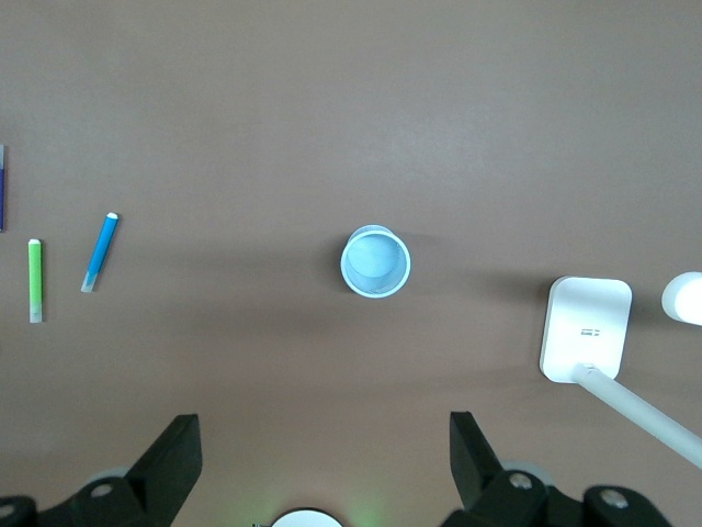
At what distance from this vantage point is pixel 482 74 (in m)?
0.60

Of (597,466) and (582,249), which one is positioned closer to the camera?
(582,249)

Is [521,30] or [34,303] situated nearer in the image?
[521,30]

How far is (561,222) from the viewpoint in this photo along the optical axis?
63.6cm

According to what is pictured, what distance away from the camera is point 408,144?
62.1cm

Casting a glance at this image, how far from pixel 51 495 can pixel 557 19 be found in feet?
3.63

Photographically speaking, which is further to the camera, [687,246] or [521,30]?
[687,246]

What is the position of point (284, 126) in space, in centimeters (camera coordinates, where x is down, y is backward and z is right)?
(-20.2, -62.0, -10.1)

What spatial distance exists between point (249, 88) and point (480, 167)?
0.36 meters

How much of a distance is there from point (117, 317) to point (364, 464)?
46.9 centimetres

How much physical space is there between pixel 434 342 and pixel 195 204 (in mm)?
425

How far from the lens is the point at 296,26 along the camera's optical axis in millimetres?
596

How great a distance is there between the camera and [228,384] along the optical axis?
27.10 inches

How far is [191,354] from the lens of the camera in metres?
0.68

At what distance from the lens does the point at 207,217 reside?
2.111 feet

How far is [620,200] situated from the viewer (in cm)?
62.9

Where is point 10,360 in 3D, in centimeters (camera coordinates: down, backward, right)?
(15.6, -68.7, -56.0)

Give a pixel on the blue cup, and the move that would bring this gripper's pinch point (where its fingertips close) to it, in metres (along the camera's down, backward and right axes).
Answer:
(375, 262), offset (-0.063, -0.480, 0.044)
